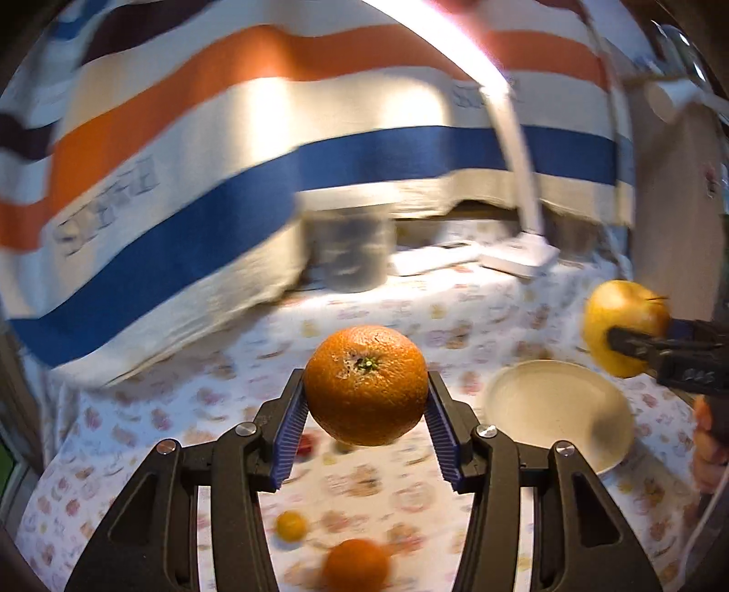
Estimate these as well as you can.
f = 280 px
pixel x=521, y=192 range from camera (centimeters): 30
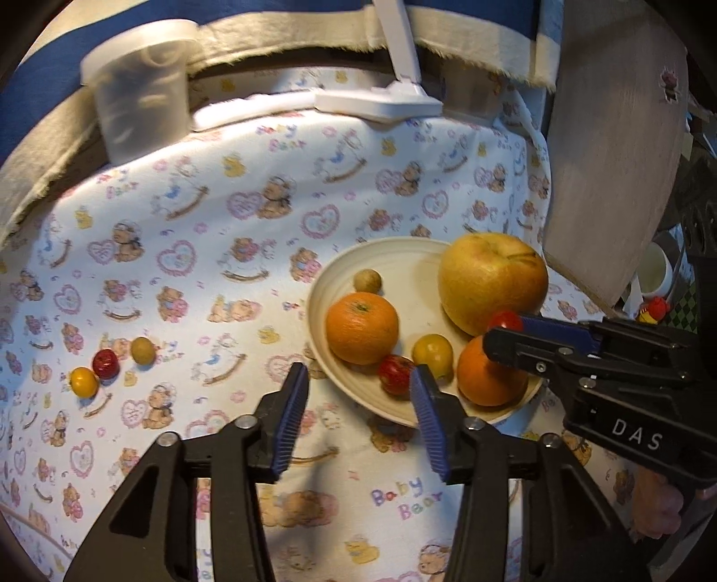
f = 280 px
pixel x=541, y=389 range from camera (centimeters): 17
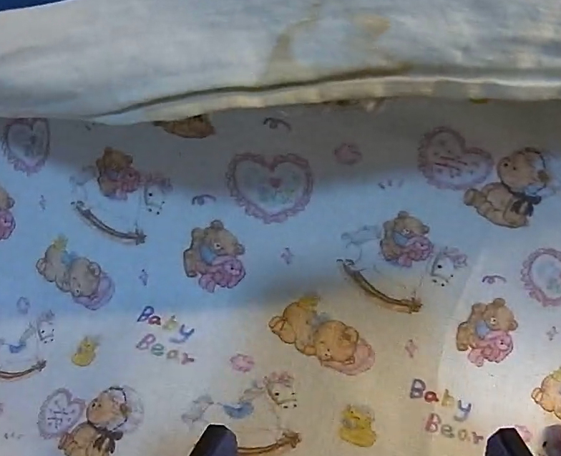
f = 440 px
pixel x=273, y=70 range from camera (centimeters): 10
